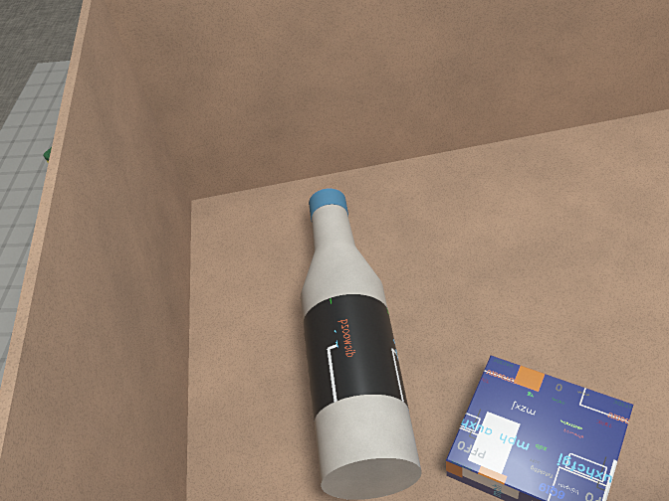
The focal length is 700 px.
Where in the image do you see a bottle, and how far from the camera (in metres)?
(353, 366), 0.430 metres

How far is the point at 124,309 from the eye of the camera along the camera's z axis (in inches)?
15.88

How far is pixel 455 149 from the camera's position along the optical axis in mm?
622

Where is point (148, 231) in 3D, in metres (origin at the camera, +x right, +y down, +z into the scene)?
(-0.128, -0.013, 0.480)

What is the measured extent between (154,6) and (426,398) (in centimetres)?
32.9

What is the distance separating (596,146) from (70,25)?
2528mm

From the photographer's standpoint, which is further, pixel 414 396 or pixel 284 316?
pixel 284 316

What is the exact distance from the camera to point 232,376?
1.665 ft

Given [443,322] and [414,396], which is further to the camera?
[443,322]

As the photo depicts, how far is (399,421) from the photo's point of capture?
0.414 m

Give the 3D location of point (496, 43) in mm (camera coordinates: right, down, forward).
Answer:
(124, -160, 542)

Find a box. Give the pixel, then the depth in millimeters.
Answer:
(538,437), 421 millimeters

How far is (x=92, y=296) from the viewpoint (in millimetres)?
358

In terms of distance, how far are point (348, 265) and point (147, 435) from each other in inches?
6.79

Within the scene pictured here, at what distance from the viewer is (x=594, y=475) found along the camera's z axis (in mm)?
403

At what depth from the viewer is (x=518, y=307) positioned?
511 mm

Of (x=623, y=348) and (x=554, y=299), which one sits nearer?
(x=623, y=348)

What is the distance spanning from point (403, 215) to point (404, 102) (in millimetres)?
92

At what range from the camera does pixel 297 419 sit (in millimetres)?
479
